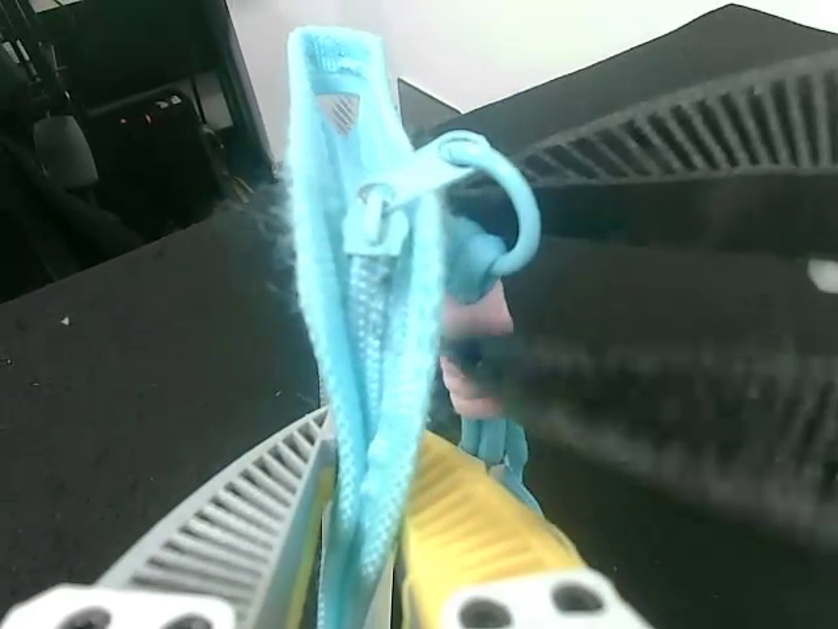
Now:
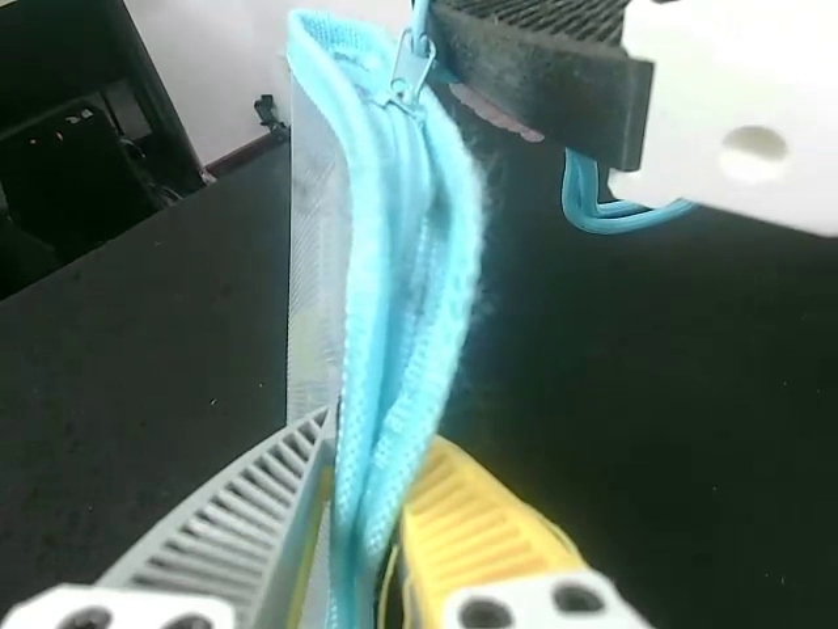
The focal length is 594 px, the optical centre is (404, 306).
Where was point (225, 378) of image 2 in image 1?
[291, 370]
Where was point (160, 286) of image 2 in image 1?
[237, 274]
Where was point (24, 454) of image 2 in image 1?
[95, 417]
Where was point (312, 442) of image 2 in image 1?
on the gripper
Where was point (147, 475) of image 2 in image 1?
[209, 453]
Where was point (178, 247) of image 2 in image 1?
[258, 238]
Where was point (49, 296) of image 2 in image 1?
[133, 271]
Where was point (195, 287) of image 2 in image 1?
[270, 279]
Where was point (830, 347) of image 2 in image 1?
out of view
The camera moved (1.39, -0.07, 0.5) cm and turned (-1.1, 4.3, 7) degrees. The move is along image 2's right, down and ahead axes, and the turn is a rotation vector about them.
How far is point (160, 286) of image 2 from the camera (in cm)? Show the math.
In image 1: (237, 274)
Lens distortion: small
Without the rotation = (237, 274) rotated by (1.1, -4.3, -7) degrees = (184, 286)
Disparity in x = 184 - 160 = 24 px
Pixels from centre = 184 - 404 = -220 px
Depth = (focal length * move right - pixels from centre * move ahead) / disparity = (594 * 1.39 - (-220) * 0.5) / 24 = (825.66 - (-110)) / 24 = 935.66 / 24 = 39.0 cm
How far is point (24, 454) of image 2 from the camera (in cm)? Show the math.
In image 1: (95, 417)
Lens distortion: small
Without the rotation = (95, 417) rotated by (1.1, -4.3, -7) degrees = (54, 451)
Disparity in x = 54 - 24 = 30 px
Pixels from centre = 54 - 404 = -350 px
Depth = (focal length * move right - pixels from centre * move ahead) / disparity = (594 * 1.39 - (-350) * 0.5) / 30 = (825.66 - (-175)) / 30 = 1000.66 / 30 = 33.4 cm
